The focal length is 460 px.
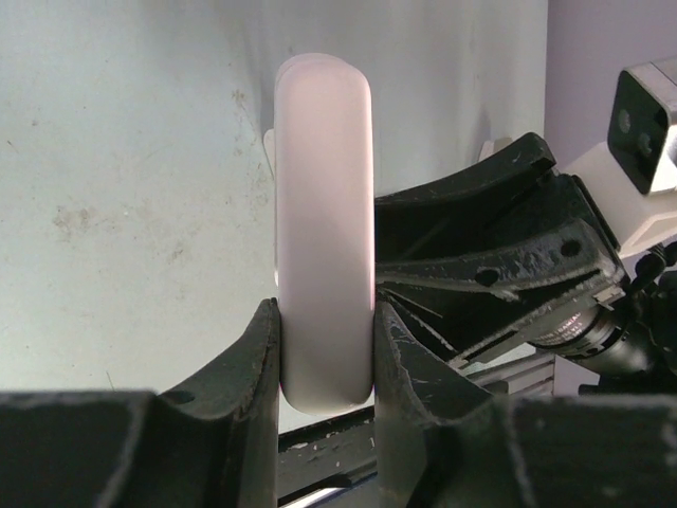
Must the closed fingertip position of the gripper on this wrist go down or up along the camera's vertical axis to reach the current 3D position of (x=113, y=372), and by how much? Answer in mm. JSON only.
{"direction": "down", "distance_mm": 56}

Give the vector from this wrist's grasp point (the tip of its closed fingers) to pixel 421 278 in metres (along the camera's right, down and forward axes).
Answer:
(0.037, -0.008, 0.041)

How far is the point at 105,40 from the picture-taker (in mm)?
274

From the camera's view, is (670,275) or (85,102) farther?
(85,102)

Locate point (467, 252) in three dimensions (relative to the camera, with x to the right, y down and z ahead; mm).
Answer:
(67, -1, 236)

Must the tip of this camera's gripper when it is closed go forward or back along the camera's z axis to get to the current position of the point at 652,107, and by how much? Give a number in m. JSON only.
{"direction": "forward", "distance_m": 0.021}

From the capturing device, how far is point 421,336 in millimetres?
206

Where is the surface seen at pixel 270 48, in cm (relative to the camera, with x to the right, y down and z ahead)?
(-5.4, -16.4, 36.1)

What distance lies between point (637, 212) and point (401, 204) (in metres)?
0.100

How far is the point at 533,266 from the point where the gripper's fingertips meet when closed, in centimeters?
8.6

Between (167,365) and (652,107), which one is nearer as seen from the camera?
(652,107)

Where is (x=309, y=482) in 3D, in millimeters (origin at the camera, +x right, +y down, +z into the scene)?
(-26, 205, 407)

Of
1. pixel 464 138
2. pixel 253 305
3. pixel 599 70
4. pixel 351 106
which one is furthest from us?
pixel 599 70

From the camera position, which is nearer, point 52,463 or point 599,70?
point 52,463

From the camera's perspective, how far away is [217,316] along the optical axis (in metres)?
0.336

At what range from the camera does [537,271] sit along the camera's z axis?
0.582ft

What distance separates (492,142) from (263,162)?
1.226 ft

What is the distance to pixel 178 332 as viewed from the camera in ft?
1.030

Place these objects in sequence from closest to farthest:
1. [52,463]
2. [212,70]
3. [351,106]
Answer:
1. [52,463]
2. [351,106]
3. [212,70]

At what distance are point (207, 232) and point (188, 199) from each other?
2.7 centimetres

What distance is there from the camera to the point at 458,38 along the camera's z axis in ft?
1.851

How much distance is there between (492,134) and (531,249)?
1.647 feet

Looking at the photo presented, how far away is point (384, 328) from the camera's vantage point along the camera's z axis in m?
0.113

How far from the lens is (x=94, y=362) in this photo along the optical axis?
0.905ft

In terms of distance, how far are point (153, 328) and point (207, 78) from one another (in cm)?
17.8

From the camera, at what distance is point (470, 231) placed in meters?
0.229
